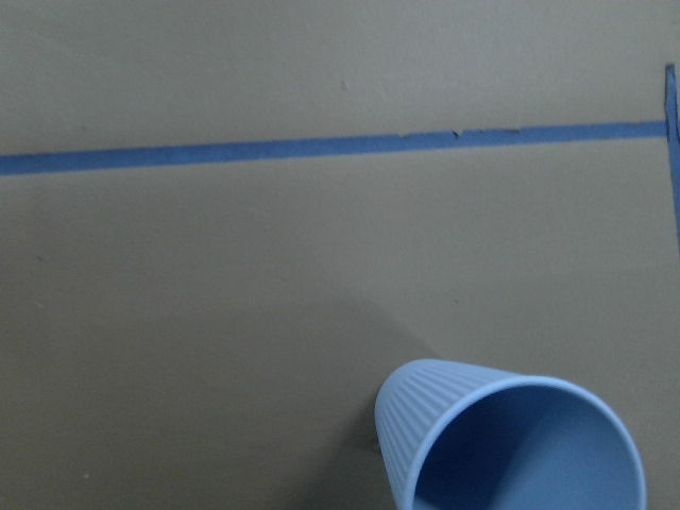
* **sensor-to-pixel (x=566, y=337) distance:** 10.9 inches
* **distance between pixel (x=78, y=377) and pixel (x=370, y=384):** 5.7 inches
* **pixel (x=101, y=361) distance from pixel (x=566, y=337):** 9.7 inches
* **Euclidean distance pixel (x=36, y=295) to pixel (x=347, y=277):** 6.1 inches
